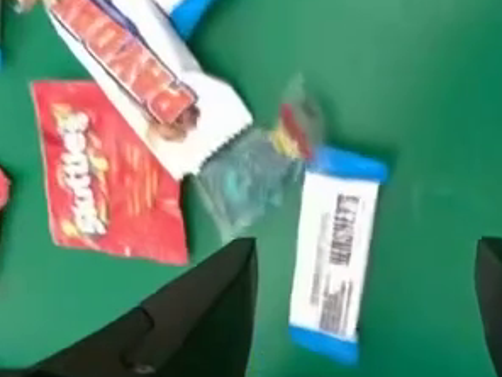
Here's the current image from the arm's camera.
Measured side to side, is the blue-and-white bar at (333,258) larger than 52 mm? no
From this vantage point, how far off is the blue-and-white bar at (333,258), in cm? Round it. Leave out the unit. 23
